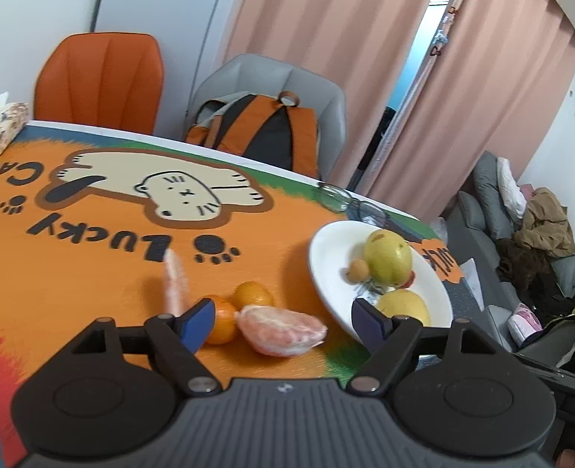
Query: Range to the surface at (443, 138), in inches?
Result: It's about 60.1 in away.
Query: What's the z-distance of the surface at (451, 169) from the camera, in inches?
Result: 66.7 in or so.
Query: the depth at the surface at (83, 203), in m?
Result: Around 0.276 m.
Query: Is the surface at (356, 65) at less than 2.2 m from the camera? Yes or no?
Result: Yes
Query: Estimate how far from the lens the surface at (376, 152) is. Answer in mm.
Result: That's 1660 mm.
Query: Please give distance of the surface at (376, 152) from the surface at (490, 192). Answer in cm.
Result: Around 96.7 cm, point to point.
